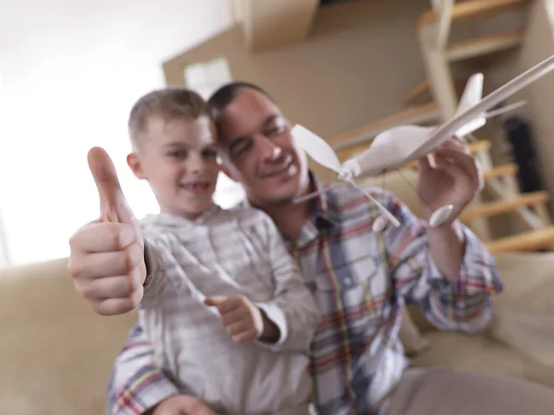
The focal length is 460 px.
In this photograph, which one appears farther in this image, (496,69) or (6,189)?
(496,69)

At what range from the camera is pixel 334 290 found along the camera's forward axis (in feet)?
2.34

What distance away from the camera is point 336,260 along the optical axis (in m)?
0.73

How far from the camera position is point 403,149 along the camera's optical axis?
1.23ft

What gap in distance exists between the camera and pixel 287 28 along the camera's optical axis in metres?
2.31

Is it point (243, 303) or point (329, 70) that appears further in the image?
point (329, 70)

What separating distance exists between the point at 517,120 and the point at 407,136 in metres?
2.01

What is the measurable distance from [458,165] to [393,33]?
234 centimetres

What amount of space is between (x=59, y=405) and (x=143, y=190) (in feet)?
1.43

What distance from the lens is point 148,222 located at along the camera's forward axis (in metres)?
0.54

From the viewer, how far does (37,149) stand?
1.15 meters

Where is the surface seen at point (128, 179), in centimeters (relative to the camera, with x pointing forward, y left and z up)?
(73, 24, 4)

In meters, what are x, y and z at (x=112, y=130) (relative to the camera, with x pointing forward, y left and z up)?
(1.16, 0.42, 0.20)

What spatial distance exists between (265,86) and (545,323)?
2014mm

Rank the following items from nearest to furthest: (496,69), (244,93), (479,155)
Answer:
(244,93)
(479,155)
(496,69)

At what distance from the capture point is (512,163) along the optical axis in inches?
85.7

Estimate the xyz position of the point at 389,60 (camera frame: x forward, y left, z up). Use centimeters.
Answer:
(261, -64, 84)

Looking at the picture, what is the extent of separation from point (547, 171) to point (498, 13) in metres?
0.73

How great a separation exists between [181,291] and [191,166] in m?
0.14

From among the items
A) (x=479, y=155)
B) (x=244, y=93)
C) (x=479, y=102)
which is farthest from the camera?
(x=479, y=155)

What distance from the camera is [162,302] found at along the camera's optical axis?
0.49 meters

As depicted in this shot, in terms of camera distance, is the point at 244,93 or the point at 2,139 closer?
the point at 244,93

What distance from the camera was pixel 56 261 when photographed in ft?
2.70
